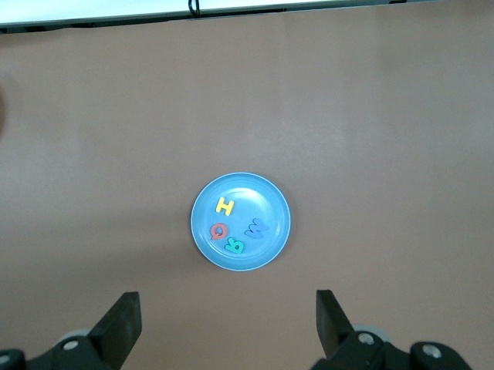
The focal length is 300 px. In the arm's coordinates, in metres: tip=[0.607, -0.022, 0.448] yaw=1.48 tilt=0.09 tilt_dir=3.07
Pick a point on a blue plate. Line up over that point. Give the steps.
Blue plate: at (241, 212)
Going straight down, the gripper lands at: (242, 209)
Error right in the image ≈ -0.001 m
Error up in the image ≈ -0.006 m
Image right, in the arm's axes = (cos(yaw), sin(yaw)) = (cos(1.48), sin(1.48)) = (0.091, 0.996)
Image up, in the arm's axes = (-sin(yaw), cos(yaw)) = (-0.996, 0.091)
Move = error right × image right + error up × image up = -0.001 × (0.091, 0.996) + (-0.006) × (-0.996, 0.091) = (0.006, -0.002) m
New position = tip + move = (0.607, -0.022) + (0.006, -0.002) = (0.613, -0.024) m
Distance to move = √(0.006² + (-0.002)²) = 0.006 m
Lined up to begin with (within 0.02 m)? 0.006 < 0.02, so yes
